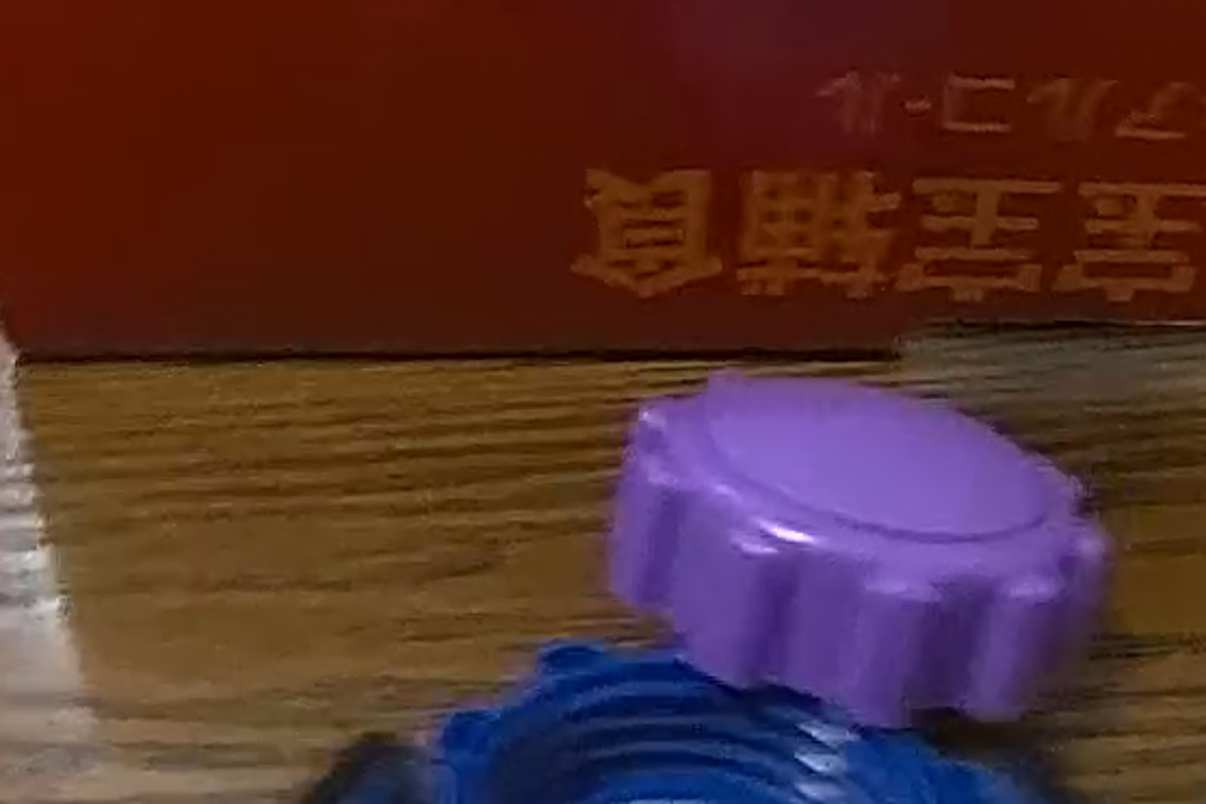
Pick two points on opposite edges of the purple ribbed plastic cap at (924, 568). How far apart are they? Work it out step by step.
Actual size ≈ 5.0 cm
Opposite edges: (618, 478), (1091, 618)
Size in pixels = √((1091 − 618)² + (618 − 478)²) = 493 px
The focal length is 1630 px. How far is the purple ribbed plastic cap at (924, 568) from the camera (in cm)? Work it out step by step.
Distance from the camera = focal length × actual size / size in pixels = 1630 × 5.0 / 493 = 16.5 cm
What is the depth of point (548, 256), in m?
0.21
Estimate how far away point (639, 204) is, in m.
0.21
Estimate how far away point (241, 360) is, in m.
0.23
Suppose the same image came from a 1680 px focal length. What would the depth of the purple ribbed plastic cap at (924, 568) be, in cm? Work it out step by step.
Distance from the camera = focal length × actual size / size in pixels = 1680 × 5.0 / 493 = 17.0 cm
